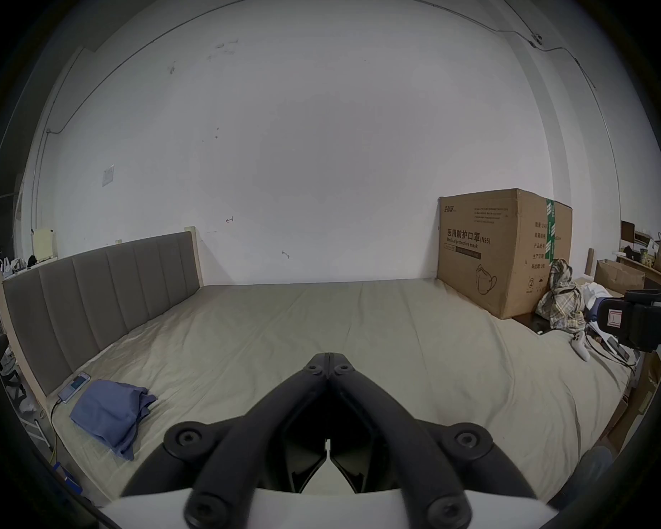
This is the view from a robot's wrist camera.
what depth is the spot at pixel (288, 104) at
Report lengths in cm. Tell me briefly.

Depth: 93.1 centimeters.

camera to the spot at pixel (407, 288) distance pls
Report lengths in cm. Answer in a sentence.

I'd say 99.6 centimeters.

Answer this for the image: the spot at pixel (464, 219) closer to the camera than the spot at pixel (380, 221)?

Yes

